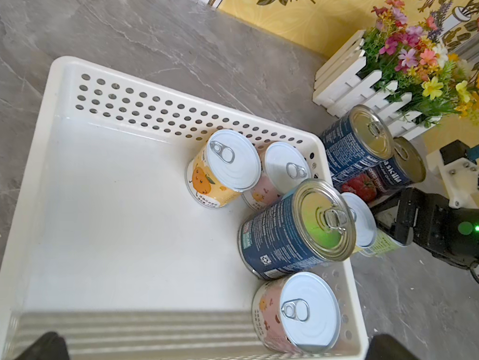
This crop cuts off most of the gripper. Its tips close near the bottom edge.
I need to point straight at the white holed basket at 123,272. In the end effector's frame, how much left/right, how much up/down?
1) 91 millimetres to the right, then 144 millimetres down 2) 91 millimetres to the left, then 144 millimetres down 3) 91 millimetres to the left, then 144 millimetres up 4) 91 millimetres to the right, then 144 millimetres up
2
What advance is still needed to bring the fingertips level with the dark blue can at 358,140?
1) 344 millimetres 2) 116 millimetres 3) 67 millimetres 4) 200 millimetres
1
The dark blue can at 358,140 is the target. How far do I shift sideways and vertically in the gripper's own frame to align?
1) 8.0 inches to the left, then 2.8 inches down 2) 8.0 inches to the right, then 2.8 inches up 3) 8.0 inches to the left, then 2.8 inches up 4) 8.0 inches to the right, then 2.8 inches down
4
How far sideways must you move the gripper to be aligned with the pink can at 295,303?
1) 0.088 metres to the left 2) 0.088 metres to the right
2
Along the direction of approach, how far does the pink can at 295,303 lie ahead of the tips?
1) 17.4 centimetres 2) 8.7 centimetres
1
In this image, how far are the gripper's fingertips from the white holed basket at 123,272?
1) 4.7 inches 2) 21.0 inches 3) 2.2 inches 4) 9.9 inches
4
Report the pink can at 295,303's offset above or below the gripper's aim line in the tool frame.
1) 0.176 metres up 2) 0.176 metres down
2
